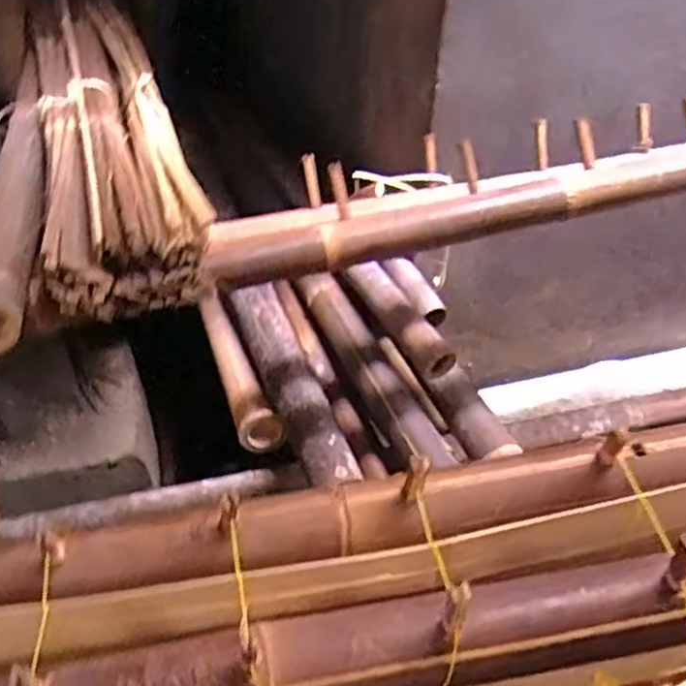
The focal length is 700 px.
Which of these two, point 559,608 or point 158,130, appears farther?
point 158,130

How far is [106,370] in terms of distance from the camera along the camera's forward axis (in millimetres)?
1946

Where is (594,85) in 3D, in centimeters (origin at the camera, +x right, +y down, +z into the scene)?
(46.7, -47.8, 131.1)

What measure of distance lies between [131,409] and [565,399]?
114.4cm

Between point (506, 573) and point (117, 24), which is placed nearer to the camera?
point (506, 573)

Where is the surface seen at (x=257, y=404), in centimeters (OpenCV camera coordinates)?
(-15.8, 11.3, 128.9)

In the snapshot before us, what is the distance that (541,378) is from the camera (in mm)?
1697

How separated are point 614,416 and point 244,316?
2.533 ft

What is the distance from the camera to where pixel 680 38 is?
4.152 ft

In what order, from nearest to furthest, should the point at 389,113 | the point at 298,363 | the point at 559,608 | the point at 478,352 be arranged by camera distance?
the point at 559,608
the point at 298,363
the point at 389,113
the point at 478,352

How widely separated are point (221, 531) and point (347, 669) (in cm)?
14.7

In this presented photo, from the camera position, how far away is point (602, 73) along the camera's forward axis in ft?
4.253

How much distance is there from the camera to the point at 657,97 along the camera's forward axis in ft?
4.525

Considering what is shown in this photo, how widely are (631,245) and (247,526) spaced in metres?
1.271

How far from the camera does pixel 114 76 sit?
122.2cm

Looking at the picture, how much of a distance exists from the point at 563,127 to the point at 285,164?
1.988 ft

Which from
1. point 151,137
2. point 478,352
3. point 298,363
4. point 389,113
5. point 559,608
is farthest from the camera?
point 478,352

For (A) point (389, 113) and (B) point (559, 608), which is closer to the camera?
(B) point (559, 608)

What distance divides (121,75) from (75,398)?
3.012 feet

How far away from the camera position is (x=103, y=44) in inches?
50.57

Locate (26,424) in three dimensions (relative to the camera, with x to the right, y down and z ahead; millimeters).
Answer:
(-800, 207, 1757)

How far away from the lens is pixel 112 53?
127.7 cm

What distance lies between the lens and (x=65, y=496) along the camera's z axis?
1.701m
